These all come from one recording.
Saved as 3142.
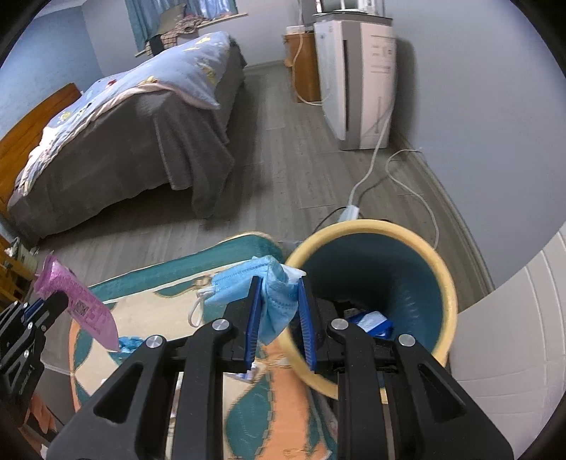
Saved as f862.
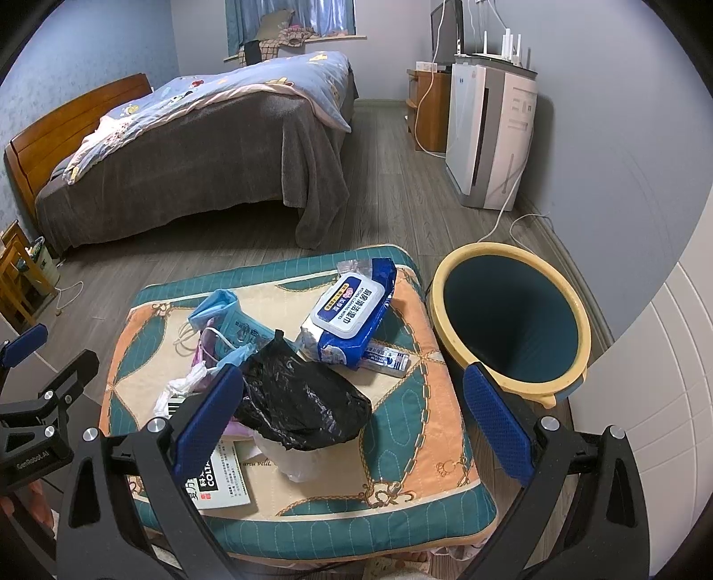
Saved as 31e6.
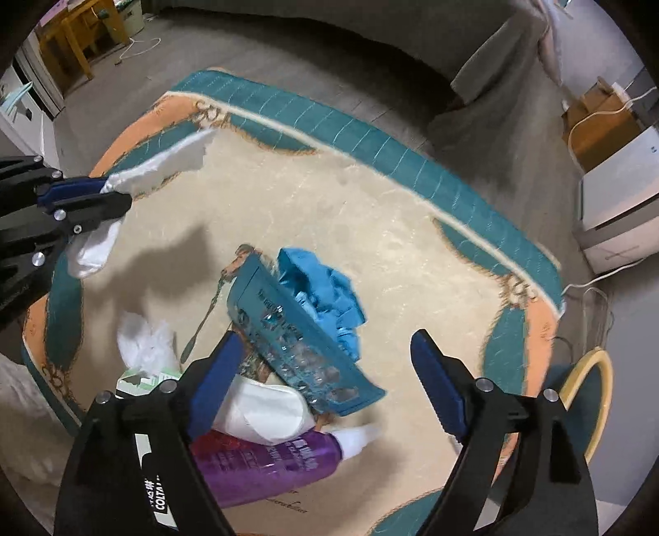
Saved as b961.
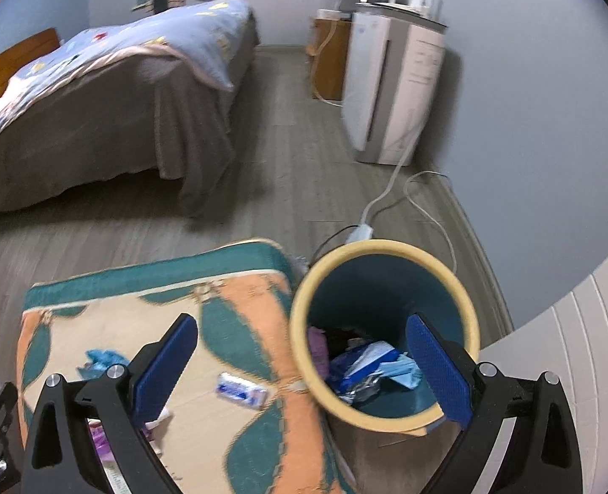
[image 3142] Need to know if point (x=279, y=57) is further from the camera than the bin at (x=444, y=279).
yes
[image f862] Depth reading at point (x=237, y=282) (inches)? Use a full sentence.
Relative to the camera, point (x=237, y=282) sits at a depth of 16.4 inches.
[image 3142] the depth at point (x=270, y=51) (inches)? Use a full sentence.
The distance between the camera and point (x=270, y=51) comes out to 85.6 inches.
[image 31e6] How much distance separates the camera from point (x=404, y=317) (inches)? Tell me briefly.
The range from the camera to point (x=404, y=317) is 6.8 inches.
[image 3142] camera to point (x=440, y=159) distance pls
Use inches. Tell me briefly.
Along the camera's viewing axis, point (x=440, y=159) is 22.1 inches out.
